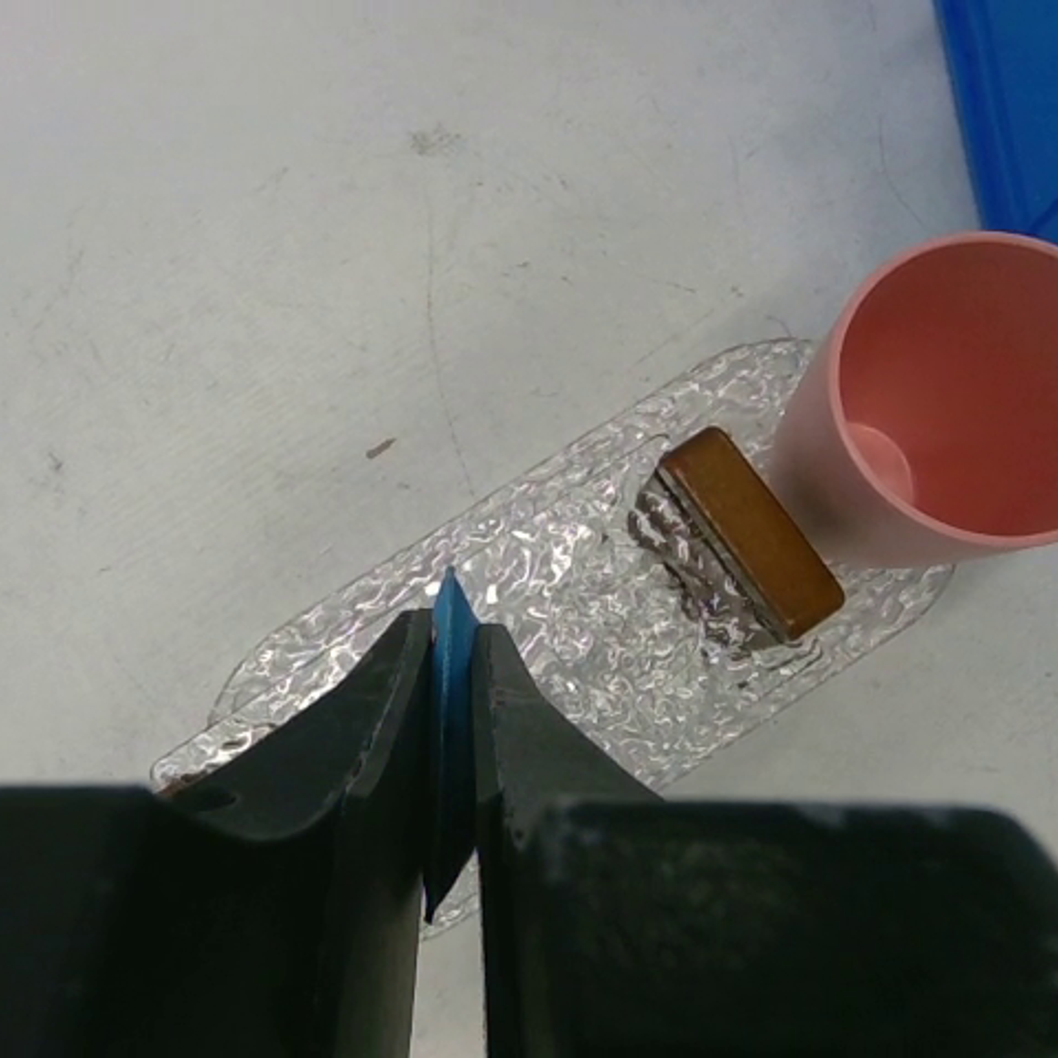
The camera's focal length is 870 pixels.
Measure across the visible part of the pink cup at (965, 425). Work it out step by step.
True size ≈ 7.7 cm
Edges: (931, 244), (990, 553)
Size in the image = sqrt((990 - 931)^2 + (553 - 244)^2) = 315 px
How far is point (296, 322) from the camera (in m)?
0.334
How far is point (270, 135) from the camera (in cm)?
35.1
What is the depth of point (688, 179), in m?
0.337
